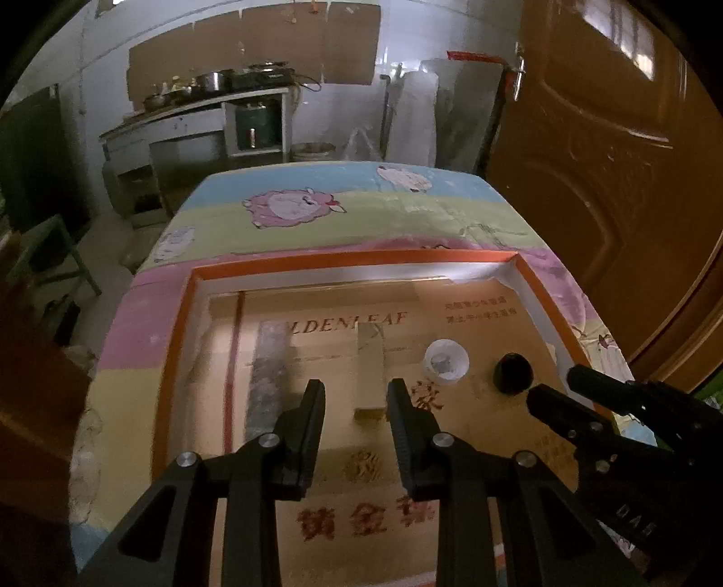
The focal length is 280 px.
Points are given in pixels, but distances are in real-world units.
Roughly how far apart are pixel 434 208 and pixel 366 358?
0.273 metres

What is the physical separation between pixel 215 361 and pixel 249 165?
5.123ft

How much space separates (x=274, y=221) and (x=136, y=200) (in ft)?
6.007

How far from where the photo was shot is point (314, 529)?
116mm

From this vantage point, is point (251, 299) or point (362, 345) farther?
point (251, 299)

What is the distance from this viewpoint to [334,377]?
0.177 m

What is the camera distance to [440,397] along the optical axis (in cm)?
17.1

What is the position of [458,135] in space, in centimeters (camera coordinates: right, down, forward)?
(53.1, -95.2, 117.4)

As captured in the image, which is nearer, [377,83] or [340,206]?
[340,206]

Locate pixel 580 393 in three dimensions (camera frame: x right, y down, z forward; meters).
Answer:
(0.148, 0.052, 0.136)

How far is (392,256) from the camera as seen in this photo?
222 mm

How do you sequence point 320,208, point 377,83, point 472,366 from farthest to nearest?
point 377,83 → point 320,208 → point 472,366

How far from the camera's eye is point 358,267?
22.4 centimetres

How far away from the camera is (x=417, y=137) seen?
1.094m

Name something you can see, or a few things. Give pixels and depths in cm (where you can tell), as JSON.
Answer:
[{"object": "clear speckled box", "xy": [268, 370]}, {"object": "orange-rimmed tray", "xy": [353, 258], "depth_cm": 21.7}, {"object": "black round cap", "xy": [513, 373], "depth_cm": 17.2}, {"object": "wooden door", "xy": [610, 181]}, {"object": "cartoon sheep tablecloth", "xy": [362, 217], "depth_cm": 31.4}, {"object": "white round cap", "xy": [445, 360], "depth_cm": 17.5}]

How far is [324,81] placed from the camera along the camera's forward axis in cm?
131.6

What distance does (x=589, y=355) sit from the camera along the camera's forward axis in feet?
0.676

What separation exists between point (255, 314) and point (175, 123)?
155.7cm
